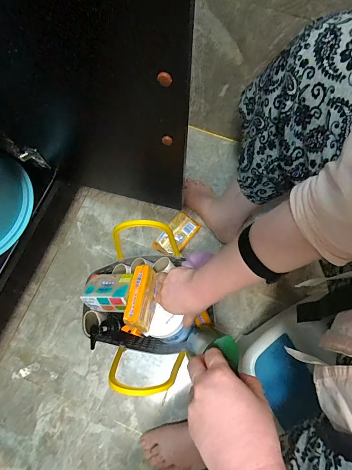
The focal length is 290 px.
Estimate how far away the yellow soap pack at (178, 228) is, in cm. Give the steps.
Endpoints: (191, 218), (162, 253)
True size ≈ 12.2 cm
Size in pixels = √((191 − 162)² + (253 − 218)²) = 45 px
Depth = focal length × true size ÷ size in pixels = 290 × 12.2 ÷ 45 = 78.6 cm
